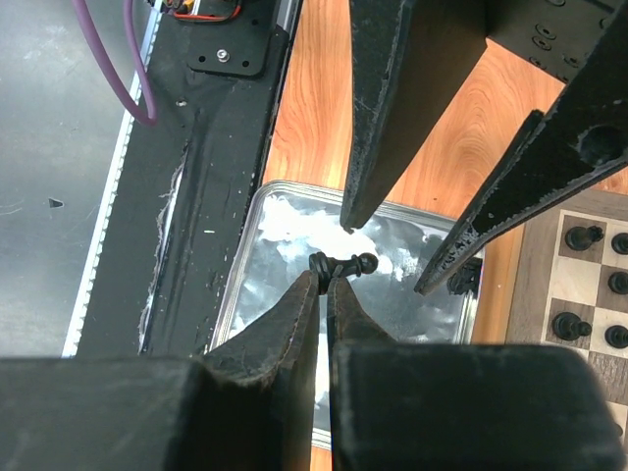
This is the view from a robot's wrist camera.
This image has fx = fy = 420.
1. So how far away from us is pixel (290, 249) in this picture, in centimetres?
It's roughly 34.0 centimetres from the lens.
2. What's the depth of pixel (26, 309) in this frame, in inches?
It's about 14.6 inches away.
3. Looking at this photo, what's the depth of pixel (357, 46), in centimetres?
Approximately 10.2 centimetres.
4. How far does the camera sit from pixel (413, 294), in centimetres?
I'd estimate 32.0 centimetres.
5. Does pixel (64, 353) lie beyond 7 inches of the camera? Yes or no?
yes
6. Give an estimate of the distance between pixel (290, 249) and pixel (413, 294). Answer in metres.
They're about 0.103 metres apart.
